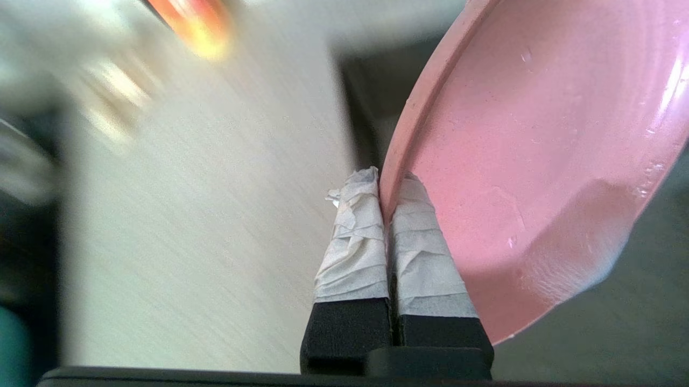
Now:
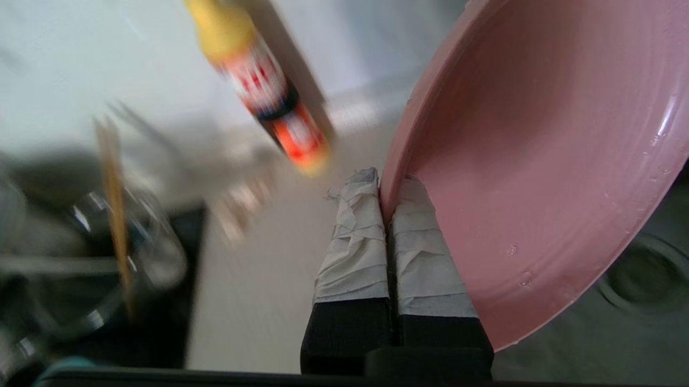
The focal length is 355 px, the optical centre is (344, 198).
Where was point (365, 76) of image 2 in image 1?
out of view
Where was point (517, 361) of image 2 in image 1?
hidden
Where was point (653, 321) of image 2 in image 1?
hidden
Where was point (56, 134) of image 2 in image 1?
out of view
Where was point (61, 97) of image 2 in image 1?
out of view
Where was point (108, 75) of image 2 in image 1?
out of view
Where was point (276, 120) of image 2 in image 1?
out of view
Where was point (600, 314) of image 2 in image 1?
hidden
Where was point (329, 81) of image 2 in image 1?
out of view
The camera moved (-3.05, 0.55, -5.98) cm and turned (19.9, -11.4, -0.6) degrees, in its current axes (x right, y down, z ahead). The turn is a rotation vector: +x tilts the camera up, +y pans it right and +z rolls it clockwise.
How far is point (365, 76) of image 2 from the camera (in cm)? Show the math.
Match in image 1: out of view, so can't triangulate
Estimated depth ≈ 43.5 cm
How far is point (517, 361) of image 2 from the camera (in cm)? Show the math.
Match in image 1: hidden, so can't triangulate
Estimated depth ≈ 43.7 cm
